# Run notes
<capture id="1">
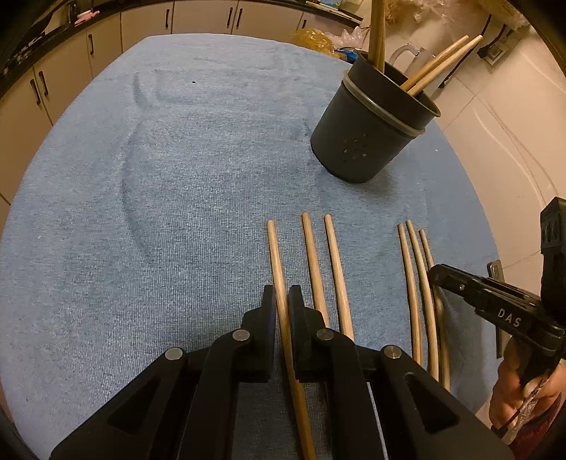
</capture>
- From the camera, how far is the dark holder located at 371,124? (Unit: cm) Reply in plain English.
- The dark holder located at 371,124 lies at roughly 13.1 cm from the camera.
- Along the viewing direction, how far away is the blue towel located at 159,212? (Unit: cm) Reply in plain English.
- Relative to the camera, the blue towel located at 159,212 sits at a depth of 12.7 cm.
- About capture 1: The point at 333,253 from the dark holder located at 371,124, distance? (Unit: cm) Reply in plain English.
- The real-world distance between the point at 333,253 and the dark holder located at 371,124 is approximately 9.7 cm.
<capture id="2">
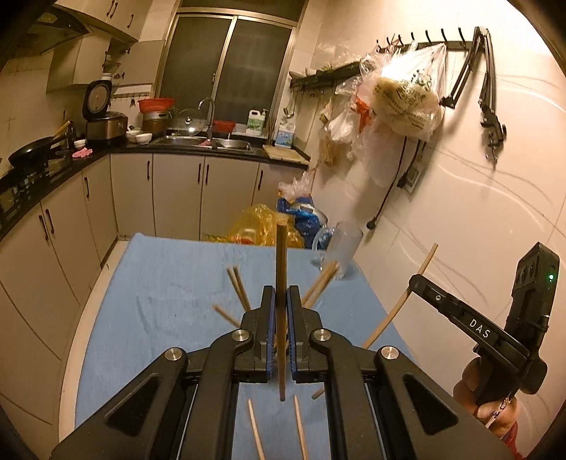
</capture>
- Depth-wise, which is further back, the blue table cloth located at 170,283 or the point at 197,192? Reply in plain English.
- As for the blue table cloth located at 170,283 and the point at 197,192, the farther away is the point at 197,192.
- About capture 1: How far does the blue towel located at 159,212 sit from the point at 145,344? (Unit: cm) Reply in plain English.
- Between the point at 145,344 and the blue towel located at 159,212, the distance is 8.4 cm.
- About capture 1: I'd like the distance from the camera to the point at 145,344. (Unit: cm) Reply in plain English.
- The depth at the point at 145,344 is 9.4 cm.
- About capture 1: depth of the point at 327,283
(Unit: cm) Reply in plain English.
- The z-distance from the camera to the point at 327,283 is 14.2 cm.
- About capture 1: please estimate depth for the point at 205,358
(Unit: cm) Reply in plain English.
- The camera's distance to the point at 205,358 comes out to 6.6 cm.
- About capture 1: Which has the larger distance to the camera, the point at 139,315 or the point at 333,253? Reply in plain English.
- From the camera's viewpoint, the farther of the point at 139,315 and the point at 333,253 is the point at 333,253.
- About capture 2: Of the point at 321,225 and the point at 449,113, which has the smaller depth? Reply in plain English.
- Between the point at 321,225 and the point at 449,113, the one closer to the camera is the point at 449,113.
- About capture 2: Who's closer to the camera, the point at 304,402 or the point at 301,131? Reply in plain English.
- In the depth comparison of the point at 304,402 and the point at 301,131, the closer one is the point at 304,402.
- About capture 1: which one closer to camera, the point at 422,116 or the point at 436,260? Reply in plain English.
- Depth-wise, of the point at 422,116 and the point at 436,260, the nearer is the point at 422,116.
